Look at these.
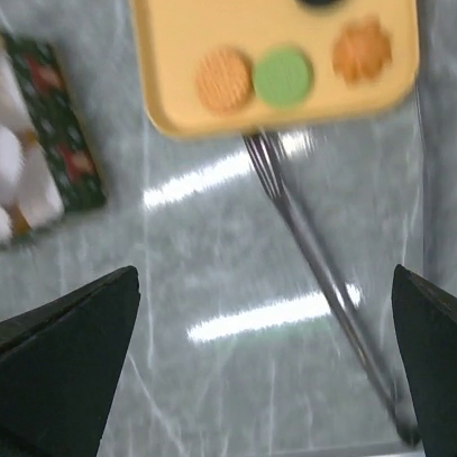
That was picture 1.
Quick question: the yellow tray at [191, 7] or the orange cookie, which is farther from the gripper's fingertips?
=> yellow tray
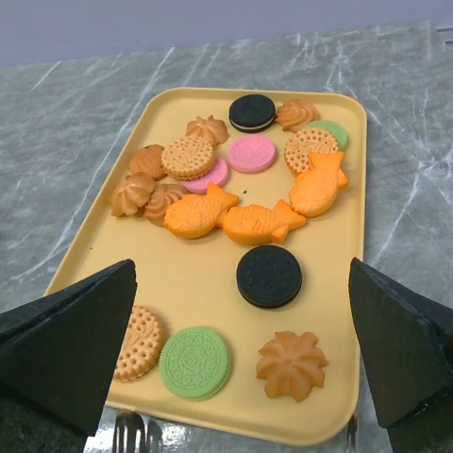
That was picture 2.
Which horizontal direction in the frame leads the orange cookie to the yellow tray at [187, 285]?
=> left
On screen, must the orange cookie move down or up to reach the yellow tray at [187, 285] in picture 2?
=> down
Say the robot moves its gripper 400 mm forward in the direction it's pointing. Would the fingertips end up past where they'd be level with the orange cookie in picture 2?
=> Yes
